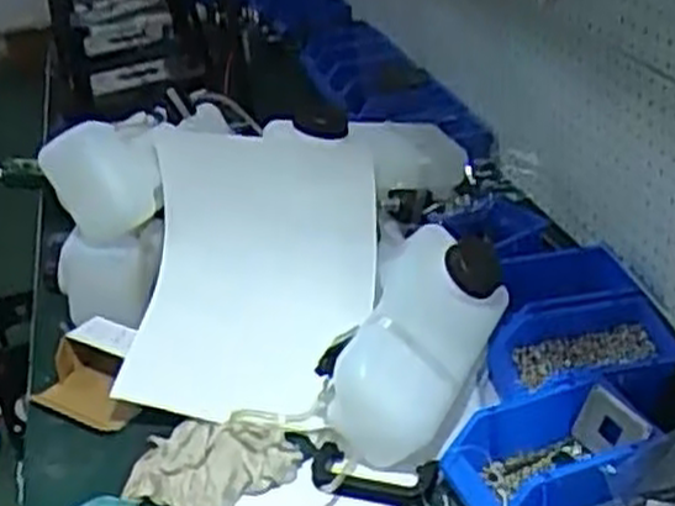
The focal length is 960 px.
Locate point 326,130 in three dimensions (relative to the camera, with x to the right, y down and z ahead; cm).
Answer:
(-1.3, -14.6, 114.0)

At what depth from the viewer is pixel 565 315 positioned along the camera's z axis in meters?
1.094

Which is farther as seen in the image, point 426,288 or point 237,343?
point 237,343

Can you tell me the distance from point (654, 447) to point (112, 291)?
645mm

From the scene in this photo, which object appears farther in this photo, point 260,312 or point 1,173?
point 1,173

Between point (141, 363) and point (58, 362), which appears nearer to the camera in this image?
point (58, 362)

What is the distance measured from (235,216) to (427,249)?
250mm

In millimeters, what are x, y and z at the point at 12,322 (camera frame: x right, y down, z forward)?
(-729, 157, 2160)

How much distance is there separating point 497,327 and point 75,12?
1281 millimetres

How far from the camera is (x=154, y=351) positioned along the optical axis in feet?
4.221

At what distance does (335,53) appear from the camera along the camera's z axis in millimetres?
1886

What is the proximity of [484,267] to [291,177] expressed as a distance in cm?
24.9

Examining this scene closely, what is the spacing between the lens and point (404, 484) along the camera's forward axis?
3.126ft

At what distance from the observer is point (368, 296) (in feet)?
3.938

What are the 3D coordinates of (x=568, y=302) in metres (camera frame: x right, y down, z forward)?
(0.266, 0.058, 1.102)

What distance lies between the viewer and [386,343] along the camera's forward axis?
3.123 feet

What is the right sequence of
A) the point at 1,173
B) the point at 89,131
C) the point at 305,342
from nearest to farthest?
the point at 89,131
the point at 305,342
the point at 1,173

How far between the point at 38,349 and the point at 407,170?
1.707 feet

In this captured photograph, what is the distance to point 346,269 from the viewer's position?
118.6cm

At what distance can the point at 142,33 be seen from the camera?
1.997m

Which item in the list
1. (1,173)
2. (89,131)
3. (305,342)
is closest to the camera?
(89,131)

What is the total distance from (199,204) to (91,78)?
610mm

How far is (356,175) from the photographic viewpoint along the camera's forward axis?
114.4 cm
